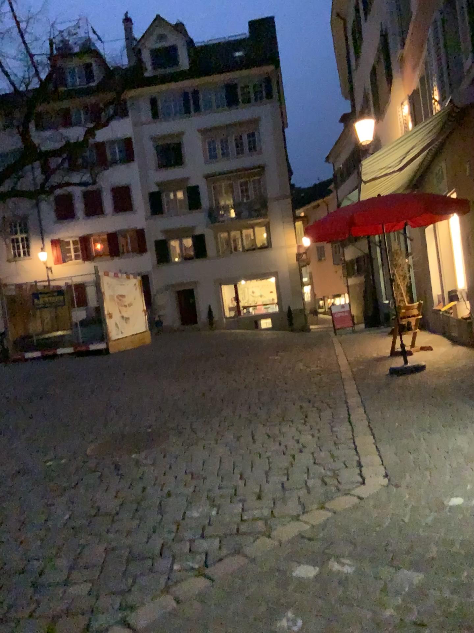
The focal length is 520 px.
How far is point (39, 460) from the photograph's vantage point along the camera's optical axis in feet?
14.4

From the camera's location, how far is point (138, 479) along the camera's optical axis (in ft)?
12.2

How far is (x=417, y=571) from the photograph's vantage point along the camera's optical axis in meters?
2.14

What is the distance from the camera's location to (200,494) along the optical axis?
3.32 meters

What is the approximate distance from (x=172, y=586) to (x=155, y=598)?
10 cm

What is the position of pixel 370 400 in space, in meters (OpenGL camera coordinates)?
(1.24, -0.84, -4.84)

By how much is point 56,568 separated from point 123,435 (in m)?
2.25

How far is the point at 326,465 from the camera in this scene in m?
3.54

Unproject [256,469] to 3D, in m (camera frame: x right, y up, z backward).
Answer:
(0.14, -1.11, -3.62)

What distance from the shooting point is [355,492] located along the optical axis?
9.90 feet

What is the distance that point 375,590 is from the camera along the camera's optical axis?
2057 millimetres

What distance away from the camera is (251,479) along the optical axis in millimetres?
3451

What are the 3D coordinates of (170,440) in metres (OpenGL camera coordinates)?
(-0.57, -1.14, -4.60)

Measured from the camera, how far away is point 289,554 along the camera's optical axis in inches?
96.5

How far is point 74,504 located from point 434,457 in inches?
92.2
